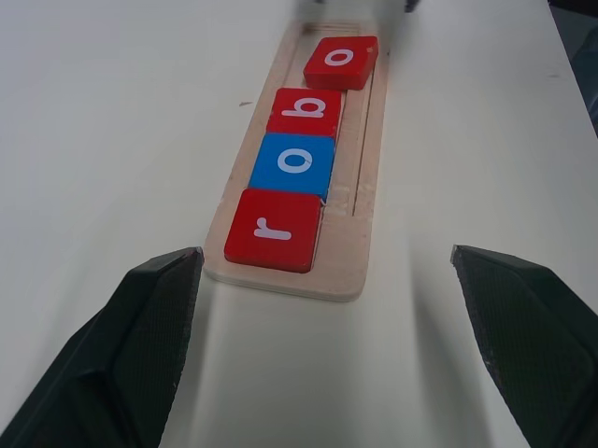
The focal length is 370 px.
From the spot at column 226, row 145 to the wooden tray @ column 360, row 200 it is 7.0cm.
The distance between the lens and the spot at column 226, row 145 is 16.8cm.
The range from the camera to the spot at column 125, row 256 is 13.6cm.
The z-distance from the camera to the wooden tray @ column 360, row 200 is 13.6cm.
The distance from the camera to the spot at column 314, row 131 is 14.7cm.
